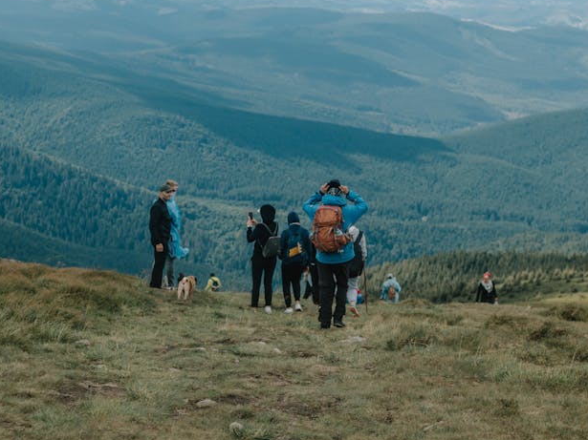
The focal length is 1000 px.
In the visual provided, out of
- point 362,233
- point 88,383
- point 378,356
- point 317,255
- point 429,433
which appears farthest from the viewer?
point 362,233

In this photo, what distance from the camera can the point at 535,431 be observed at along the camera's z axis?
12599 mm

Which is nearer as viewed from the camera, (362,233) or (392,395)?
(392,395)

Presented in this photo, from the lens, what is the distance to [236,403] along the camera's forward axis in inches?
556

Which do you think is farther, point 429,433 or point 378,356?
point 378,356

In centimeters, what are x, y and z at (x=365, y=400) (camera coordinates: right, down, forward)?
(103, 259, 1428)

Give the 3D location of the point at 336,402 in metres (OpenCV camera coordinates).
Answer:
(0.60, 2.62, 14.31)

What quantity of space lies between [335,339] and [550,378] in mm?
6469

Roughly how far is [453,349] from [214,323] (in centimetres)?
653

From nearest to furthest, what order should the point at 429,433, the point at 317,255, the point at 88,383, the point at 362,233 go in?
the point at 429,433 → the point at 88,383 → the point at 317,255 → the point at 362,233

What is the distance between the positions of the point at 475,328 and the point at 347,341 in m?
2.81

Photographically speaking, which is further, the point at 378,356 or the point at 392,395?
the point at 378,356

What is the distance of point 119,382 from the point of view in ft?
49.3

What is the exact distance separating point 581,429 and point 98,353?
325 inches

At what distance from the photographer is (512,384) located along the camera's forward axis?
15207 millimetres

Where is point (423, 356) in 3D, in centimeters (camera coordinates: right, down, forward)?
(225, 238, 1739)

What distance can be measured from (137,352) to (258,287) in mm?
9150

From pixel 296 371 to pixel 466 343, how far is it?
12.5ft

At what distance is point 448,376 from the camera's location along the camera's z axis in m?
15.9

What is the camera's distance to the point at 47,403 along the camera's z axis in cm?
1321

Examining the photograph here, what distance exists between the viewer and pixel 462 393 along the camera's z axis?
1463 cm

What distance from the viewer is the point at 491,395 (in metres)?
14.4

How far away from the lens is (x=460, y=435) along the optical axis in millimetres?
12340
